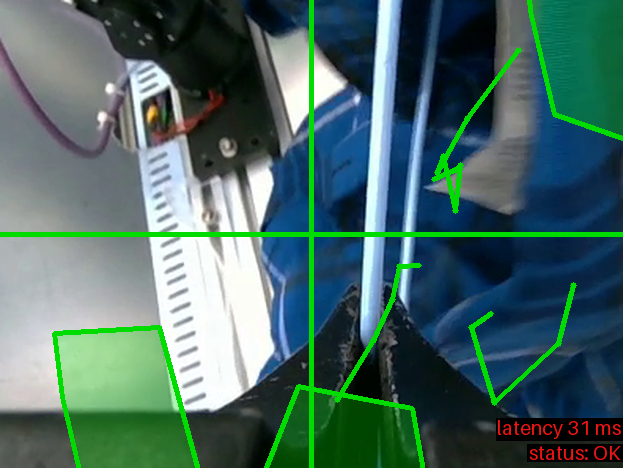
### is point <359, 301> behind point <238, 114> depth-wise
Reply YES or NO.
NO

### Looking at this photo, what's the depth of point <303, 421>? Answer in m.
about 0.075 meters

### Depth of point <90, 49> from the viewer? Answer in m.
about 0.594 meters

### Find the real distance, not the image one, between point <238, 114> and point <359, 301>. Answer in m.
about 0.370 meters

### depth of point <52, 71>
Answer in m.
about 0.604 meters

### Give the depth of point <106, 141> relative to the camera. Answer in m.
about 0.538 meters

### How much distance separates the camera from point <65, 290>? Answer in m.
about 0.503 meters

